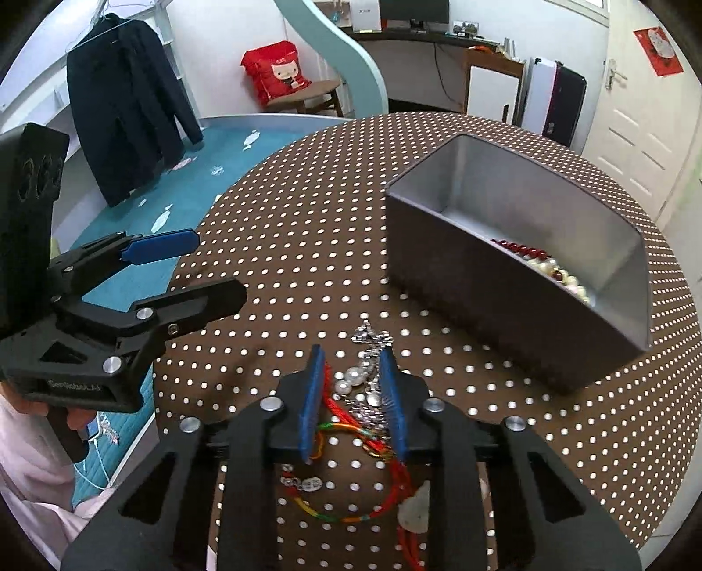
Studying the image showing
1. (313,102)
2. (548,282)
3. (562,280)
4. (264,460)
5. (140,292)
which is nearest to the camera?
(264,460)

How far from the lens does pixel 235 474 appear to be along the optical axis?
0.155ft

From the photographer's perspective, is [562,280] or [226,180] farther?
[226,180]

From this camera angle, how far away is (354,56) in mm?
531

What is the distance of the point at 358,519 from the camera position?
3.64 inches

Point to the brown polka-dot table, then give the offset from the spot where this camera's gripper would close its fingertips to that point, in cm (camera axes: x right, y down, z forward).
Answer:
[285,246], offset (-4.9, -6.6, 6.6)

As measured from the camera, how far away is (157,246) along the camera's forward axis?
15.1 centimetres

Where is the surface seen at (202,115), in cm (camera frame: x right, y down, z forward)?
(-86.4, -99.1, 116.8)

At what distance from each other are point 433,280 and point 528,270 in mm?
55

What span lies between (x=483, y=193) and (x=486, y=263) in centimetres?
10.0

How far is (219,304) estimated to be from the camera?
11.1 centimetres

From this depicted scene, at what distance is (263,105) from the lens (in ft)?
4.558

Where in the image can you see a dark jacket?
(127, 110)

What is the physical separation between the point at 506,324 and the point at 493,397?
0.134ft

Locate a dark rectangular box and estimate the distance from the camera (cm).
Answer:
[518,281], 9.2 cm

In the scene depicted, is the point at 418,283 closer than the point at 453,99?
Yes

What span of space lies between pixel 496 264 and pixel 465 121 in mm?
329

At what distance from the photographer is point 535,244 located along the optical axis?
0.164 metres

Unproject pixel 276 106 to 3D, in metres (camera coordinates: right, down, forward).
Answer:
(-0.464, -1.118, 1.376)

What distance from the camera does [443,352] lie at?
0.139 metres
